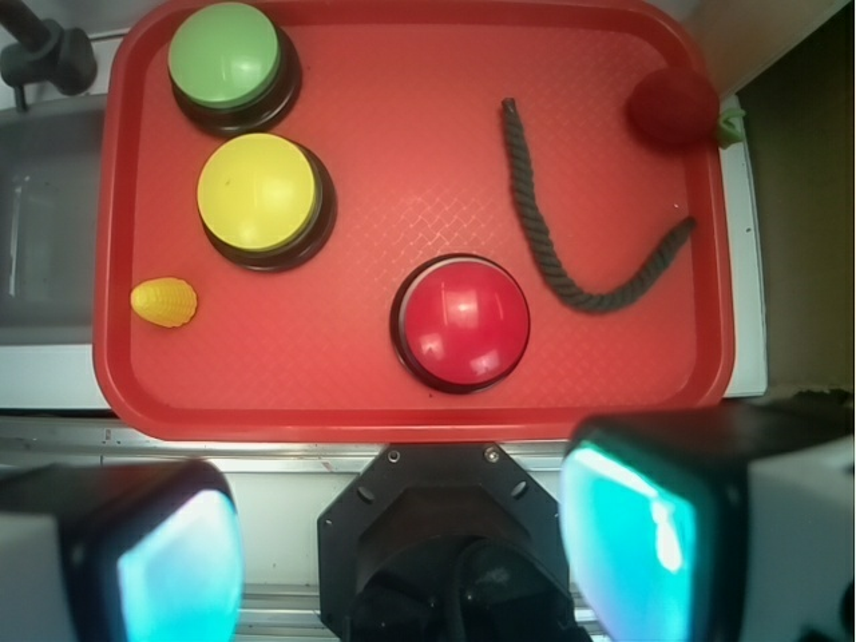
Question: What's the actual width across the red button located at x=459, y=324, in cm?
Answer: 8.1 centimetres.

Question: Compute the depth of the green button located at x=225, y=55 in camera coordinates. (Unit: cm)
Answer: 25.7 centimetres.

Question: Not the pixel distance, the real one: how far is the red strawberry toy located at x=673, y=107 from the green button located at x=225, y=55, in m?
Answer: 0.281 metres.

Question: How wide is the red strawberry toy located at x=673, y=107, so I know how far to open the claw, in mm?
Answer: 57 millimetres.

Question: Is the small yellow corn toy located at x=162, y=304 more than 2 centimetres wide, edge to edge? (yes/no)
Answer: Yes.

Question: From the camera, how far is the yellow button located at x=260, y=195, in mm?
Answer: 250 millimetres.

